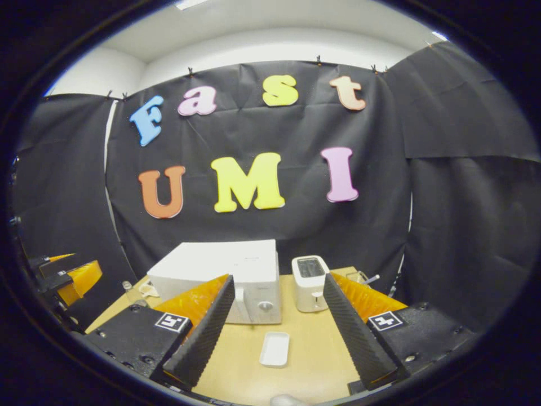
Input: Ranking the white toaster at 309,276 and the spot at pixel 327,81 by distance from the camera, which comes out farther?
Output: spot at pixel 327,81
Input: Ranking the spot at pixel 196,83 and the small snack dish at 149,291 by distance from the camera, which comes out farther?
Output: spot at pixel 196,83
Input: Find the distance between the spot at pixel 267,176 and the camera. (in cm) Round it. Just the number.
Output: 90
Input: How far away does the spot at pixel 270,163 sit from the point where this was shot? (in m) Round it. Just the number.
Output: 0.89
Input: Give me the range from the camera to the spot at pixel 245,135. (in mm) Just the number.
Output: 861
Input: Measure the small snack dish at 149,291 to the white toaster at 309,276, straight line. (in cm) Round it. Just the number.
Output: 77
